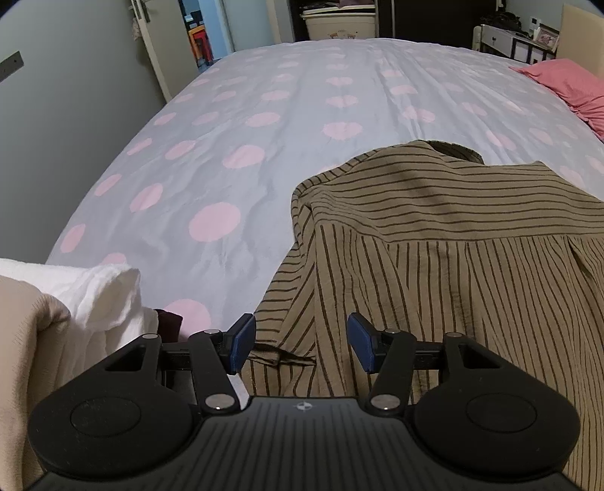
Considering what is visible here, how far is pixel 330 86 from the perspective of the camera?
0.644 m

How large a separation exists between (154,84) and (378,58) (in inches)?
62.43

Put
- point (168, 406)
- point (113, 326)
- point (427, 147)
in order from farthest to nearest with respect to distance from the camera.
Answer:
1. point (427, 147)
2. point (113, 326)
3. point (168, 406)

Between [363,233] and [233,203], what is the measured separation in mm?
196

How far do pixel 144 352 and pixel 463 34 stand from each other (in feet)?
8.465

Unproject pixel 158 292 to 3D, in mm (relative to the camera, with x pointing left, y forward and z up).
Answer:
(182, 314, -51)

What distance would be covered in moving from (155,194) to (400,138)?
446 mm

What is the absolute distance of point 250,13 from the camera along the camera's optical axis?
7.401ft

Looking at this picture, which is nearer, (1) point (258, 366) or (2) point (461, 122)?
(1) point (258, 366)

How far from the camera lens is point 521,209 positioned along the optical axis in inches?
11.37

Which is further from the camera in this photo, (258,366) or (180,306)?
(180,306)

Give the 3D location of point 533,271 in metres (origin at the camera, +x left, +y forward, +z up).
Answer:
(-0.266, 0.249, -0.024)

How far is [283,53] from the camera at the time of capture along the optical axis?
967 mm

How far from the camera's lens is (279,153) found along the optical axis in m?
0.459

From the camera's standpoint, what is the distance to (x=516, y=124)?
49.1cm

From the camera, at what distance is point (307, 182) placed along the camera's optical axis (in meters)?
0.363

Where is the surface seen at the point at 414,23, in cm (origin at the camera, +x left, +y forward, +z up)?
(-84.7, 153.3, 176.7)

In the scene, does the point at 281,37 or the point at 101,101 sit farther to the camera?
the point at 281,37

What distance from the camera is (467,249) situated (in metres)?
0.280

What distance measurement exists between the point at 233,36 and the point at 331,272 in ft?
11.526

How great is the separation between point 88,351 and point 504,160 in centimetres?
60.4

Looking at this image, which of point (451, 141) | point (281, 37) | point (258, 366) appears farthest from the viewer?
point (281, 37)

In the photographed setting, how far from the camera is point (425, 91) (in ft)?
1.951
